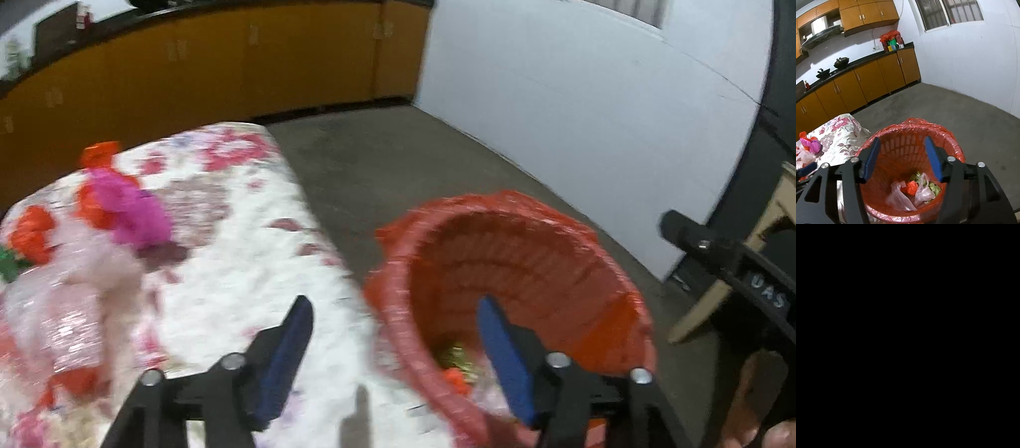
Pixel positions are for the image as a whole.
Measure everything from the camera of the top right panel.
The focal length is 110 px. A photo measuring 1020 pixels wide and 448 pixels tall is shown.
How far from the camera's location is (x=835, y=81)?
1332mm

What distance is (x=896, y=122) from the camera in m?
1.24

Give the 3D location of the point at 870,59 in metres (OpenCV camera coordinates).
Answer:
(-0.601, -0.859, 1.500)

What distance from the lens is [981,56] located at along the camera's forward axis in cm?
84.6

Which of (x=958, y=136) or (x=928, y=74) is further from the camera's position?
(x=928, y=74)

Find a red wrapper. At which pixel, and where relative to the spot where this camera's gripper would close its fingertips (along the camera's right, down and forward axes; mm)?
[912,187], offset (25, 263, 217)

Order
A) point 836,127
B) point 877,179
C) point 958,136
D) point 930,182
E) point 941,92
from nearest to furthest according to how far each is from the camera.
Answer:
point 877,179 → point 930,182 → point 836,127 → point 958,136 → point 941,92

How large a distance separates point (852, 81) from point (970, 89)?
1756 millimetres

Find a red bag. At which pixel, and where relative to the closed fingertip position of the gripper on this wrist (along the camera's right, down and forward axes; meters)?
[890, 37], offset (-0.332, -1.571, 1.639)

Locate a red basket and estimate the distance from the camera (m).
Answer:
(903, 148), 0.362 m

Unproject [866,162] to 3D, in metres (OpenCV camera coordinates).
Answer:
(-0.034, 0.042, 0.075)

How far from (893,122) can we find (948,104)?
0.71 m

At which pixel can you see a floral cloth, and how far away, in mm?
(841, 136), 361 mm

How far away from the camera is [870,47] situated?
6.088ft

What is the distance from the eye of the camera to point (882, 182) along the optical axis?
30.4 centimetres

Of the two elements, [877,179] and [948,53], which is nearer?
[877,179]

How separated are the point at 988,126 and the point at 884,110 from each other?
4.423 ft

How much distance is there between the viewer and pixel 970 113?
101.3 cm

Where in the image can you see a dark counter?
[852, 66]

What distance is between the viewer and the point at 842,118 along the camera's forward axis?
0.50m

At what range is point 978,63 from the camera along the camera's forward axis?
92.5 cm

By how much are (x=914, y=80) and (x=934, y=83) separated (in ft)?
1.42
